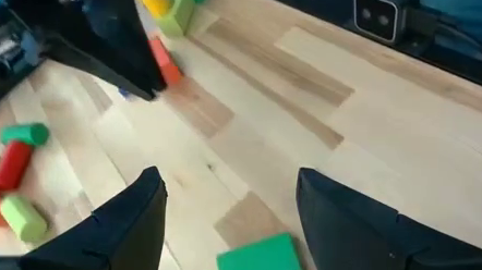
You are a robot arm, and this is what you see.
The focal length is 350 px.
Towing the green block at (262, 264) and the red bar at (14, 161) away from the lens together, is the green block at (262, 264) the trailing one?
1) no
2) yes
2
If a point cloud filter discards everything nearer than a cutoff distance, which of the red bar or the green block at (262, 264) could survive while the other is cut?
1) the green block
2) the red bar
2
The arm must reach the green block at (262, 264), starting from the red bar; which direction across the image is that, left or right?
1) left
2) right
2
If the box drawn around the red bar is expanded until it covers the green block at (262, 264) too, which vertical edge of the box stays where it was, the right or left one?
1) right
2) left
2
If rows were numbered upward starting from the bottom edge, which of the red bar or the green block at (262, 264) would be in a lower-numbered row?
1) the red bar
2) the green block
2
